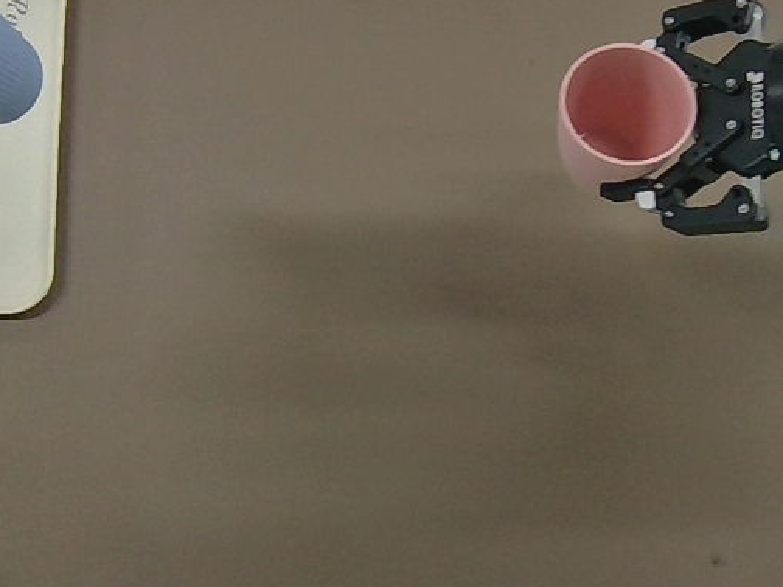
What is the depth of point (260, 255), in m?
0.86
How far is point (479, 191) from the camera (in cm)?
87.3
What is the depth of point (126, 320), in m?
0.85
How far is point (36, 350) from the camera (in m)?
0.85
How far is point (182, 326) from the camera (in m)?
0.85
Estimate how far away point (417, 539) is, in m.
0.84
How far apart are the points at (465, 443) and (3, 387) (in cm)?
36.8
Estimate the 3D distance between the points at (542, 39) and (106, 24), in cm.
36.2
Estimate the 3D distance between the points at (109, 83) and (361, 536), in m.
0.43
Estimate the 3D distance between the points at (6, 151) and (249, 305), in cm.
23.6
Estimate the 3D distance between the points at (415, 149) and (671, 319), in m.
0.25
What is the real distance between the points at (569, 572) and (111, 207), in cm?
47.2
